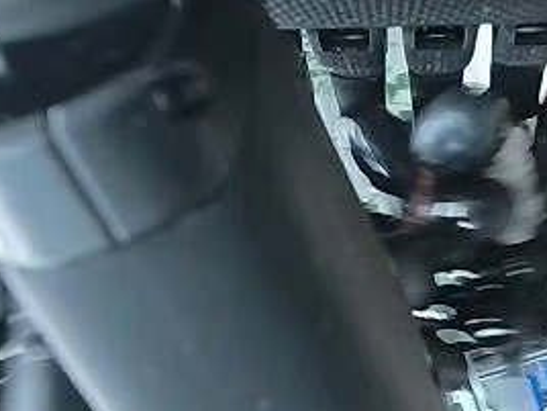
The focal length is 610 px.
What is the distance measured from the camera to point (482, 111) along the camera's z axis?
144mm

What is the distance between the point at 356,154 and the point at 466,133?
0.032m

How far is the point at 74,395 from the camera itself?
0.485ft

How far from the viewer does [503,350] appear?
196mm

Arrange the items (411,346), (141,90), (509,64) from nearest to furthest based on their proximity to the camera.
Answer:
(141,90) < (411,346) < (509,64)

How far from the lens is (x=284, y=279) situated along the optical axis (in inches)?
2.57

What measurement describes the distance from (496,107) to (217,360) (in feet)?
0.351

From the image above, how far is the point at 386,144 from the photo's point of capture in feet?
0.525

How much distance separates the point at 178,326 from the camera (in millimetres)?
65

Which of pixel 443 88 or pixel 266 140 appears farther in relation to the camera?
pixel 443 88

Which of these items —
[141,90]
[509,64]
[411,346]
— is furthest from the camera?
[509,64]

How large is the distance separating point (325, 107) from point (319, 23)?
68 mm

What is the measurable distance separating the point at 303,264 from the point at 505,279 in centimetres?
14.7

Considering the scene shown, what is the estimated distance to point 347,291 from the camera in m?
0.070

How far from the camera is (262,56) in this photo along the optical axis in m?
0.063

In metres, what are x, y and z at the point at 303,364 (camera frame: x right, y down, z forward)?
(0.003, 0.018, 0.068)

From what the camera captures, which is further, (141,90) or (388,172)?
(388,172)

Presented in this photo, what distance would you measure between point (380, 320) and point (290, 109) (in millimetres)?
28

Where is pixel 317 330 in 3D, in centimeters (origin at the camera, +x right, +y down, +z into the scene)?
(0.5, 1.4, 6.8)

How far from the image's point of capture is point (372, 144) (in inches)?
6.35

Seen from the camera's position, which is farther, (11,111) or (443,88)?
(443,88)

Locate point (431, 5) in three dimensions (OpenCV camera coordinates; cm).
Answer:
(2.0, -2.5, 7.5)

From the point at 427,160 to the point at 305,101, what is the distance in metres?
0.096
